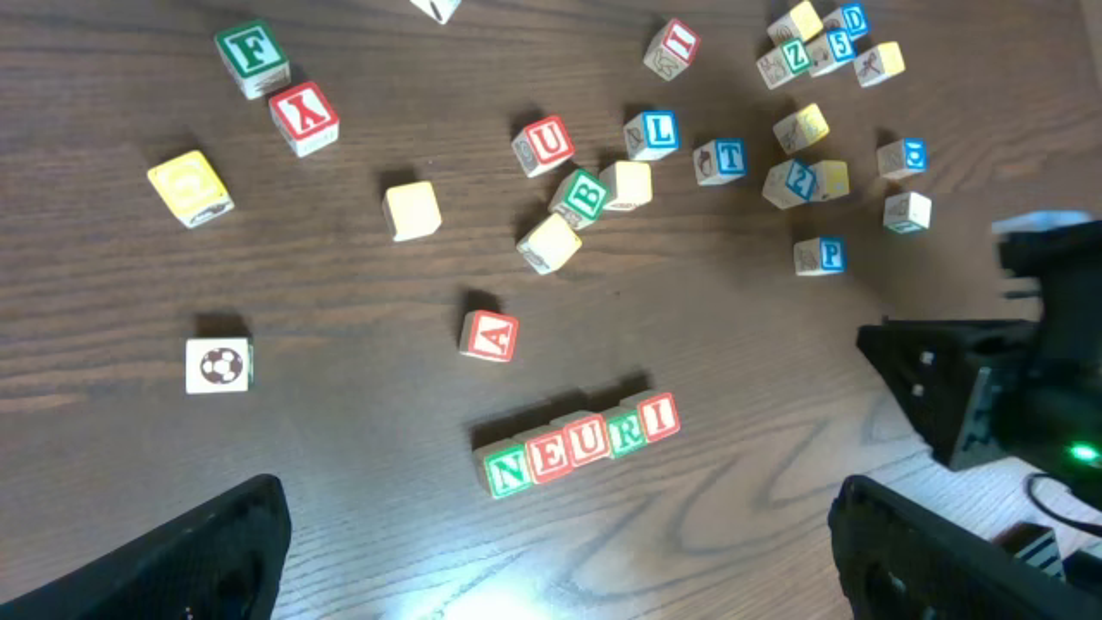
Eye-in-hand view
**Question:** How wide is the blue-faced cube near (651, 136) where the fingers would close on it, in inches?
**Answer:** 1.7in

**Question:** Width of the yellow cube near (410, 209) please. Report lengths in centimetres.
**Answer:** 3.3cm

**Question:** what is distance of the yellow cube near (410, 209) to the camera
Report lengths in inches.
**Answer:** 14.3in

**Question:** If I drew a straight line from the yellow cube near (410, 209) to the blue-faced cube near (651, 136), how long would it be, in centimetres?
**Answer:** 19.7cm

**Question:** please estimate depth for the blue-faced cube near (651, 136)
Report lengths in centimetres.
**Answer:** 43.6cm

